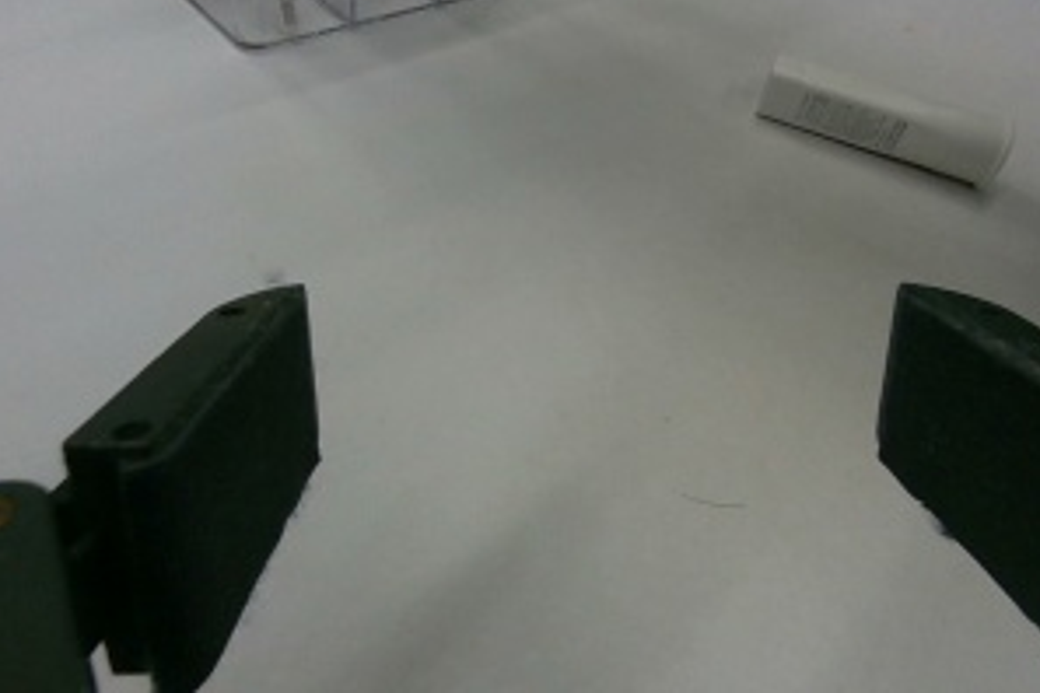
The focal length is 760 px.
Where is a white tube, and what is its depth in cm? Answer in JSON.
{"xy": [929, 134], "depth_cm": 27.6}
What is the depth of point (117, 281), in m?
0.184
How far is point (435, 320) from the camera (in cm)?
19.4
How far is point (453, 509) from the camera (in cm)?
15.9
